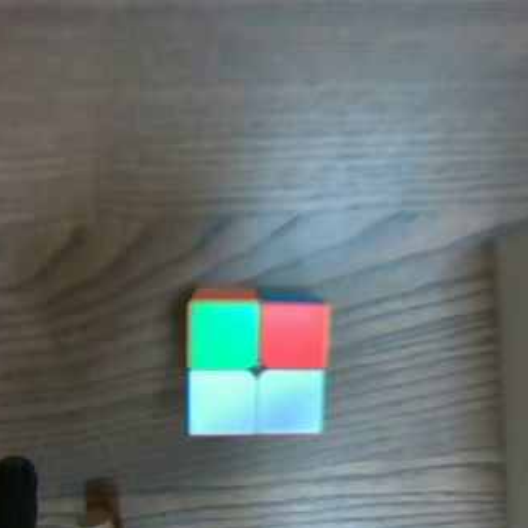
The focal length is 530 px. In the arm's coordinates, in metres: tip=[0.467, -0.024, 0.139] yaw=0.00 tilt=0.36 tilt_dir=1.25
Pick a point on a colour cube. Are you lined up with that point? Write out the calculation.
Colour cube: pixel (258, 328)
Where the gripper would land: (264, 359)
Error right in the picture ≈ -0.003 m
Error up in the picture ≈ 0.011 m
Picture right, in the arm's axes = (cos(yaw), sin(yaw)) = (cos(0.00), sin(0.00)) = (1.000, 0.000)
Picture up, in the arm's axes = (-sin(yaw), cos(yaw)) = (0.000, 1.000)
Move = error right × picture right + error up × picture up = -0.003 × (1.000, 0.000) + 0.011 × (0.000, 1.000) = (-0.003, 0.011) m
New position = tip + move = (0.467, -0.024) + (-0.003, 0.011) = (0.464, -0.013) m
Distance to move = √((-0.003)² + 0.011²) = 0.011 m
Lined up (within 0.02 m)? 0.011 < 0.02, so yes
